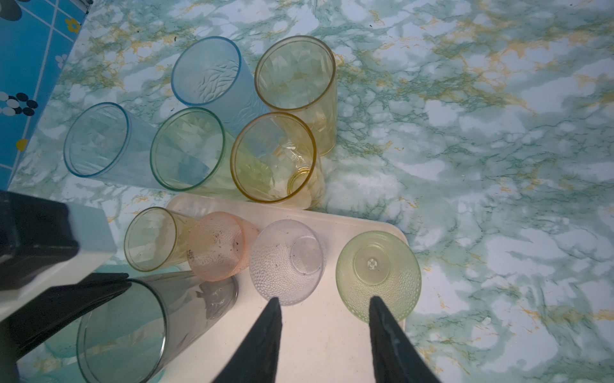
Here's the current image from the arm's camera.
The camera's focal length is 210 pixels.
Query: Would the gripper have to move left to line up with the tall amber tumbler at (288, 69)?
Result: yes
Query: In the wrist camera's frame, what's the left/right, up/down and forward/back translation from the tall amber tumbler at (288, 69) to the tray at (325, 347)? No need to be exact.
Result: 4 cm to the right, 32 cm down, 4 cm forward
